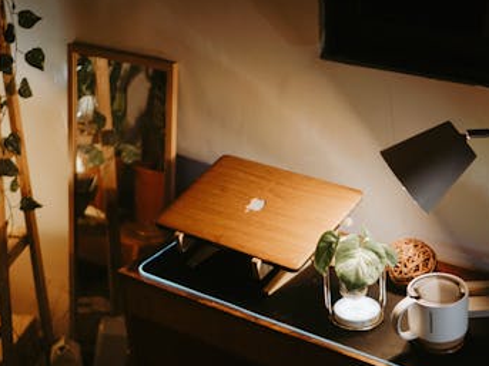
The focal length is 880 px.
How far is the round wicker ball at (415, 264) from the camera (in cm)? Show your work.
Endpoints: (388, 269), (435, 269)
True size ≈ 11.0 cm
Apparent size = 435 − 388 = 47 px
Depth = focal length × true size / apparent size = 880 × 11.0 / 47 = 206.0 cm
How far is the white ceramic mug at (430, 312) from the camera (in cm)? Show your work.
Endpoints: (434, 271), (434, 351)
True size ≈ 16.9 cm
Apparent size = 351 − 271 = 80 px
Depth = focal length × true size / apparent size = 880 × 16.9 / 80 = 185.9 cm
